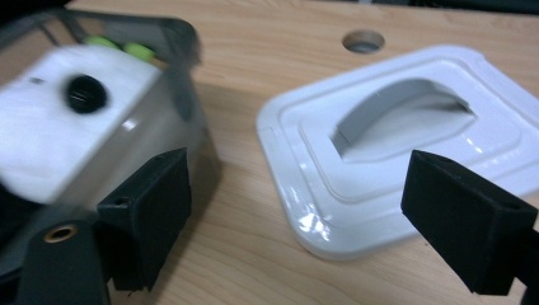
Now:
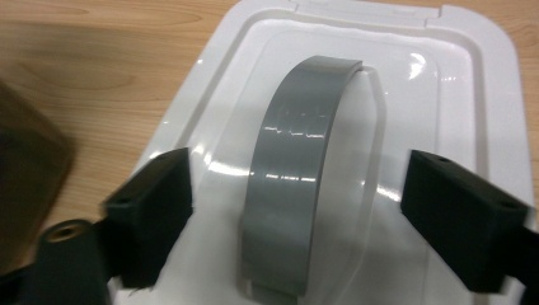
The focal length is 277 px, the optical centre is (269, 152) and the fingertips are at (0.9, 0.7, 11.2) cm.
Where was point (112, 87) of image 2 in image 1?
[242, 130]
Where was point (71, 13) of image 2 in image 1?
[213, 76]
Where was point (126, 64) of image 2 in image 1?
[249, 116]
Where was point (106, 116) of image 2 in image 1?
[240, 149]
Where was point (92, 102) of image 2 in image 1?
[232, 139]
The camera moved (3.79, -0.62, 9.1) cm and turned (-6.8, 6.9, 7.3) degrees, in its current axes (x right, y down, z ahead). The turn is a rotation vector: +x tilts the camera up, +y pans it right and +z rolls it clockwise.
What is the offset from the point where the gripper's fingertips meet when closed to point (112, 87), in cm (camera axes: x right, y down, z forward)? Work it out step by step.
Same point in image 1: (242, 130)
Lens distortion: small
With the camera's turn undone = (242, 130) rotated by (6.8, -6.9, -7.3) degrees = (202, 102)
Parallax in x = 202 − 112 = 90 px
Pixels from centre = 202 − 269 = -67 px
Depth = (focal length × move right − pixels from centre × move ahead) ÷ parallax = (277 × 3.79 − (-67) × 9.1) ÷ 90 = (1049.83 − (-609.7)) ÷ 90 = 1659.53 ÷ 90 = 18.4 cm
Right of the camera = (x − centre x) × depth ÷ focal length = (112 − 269) × 18.4 ÷ 277 = -10.4 cm
Down from the camera = (y − centre y) × depth ÷ focal length = (87 − 152) × 18.4 ÷ 277 = -4.3 cm
From the fingertips = (right, down, depth) − fingertips = (-10.4, -4.3, 18.4) − (0.9, 0.7, 11.2) = (-11.3, -5.0, 7.2) cm
Between the fingers? no
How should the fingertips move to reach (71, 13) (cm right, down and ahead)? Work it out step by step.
Same point in image 1: (213, 76)
Lens distortion: small
With the camera's turn undone = (213, 76) rotated by (6.8, -6.9, -7.3) degrees = (162, 47)
Parallax in x = 162 − 71 = 91 px
Pixels from centre = 162 − 269 = -107 px
Depth = (focal length × move right − pixels from centre × move ahead) ÷ parallax = (277 × 3.79 − (-107) × 9.1) ÷ 91 = (1049.83 − (-973.7)) ÷ 91 = 2023.53 ÷ 91 = 22.2 cm
Right of the camera ≈ -16.0 cm
Down from the camera ≈ -11.3 cm
From the fingertips = (right, down, depth) − fingertips = (-16.0, -11.3, 22.2) − (0.9, 0.7, 11.2) = (-16.9, -12.0, 11.0) cm
Between the fingers? no
